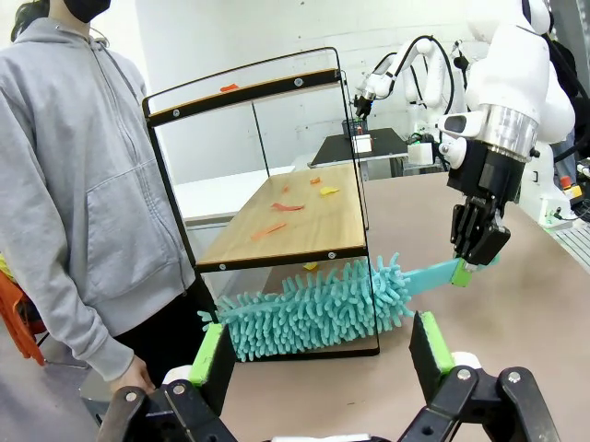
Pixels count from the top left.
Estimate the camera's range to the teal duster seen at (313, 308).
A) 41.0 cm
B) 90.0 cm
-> A
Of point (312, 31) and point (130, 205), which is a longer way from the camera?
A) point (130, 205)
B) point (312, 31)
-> B
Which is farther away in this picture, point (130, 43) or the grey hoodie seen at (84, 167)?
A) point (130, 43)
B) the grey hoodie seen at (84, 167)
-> A
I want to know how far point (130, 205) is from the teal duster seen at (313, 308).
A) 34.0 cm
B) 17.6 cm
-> A
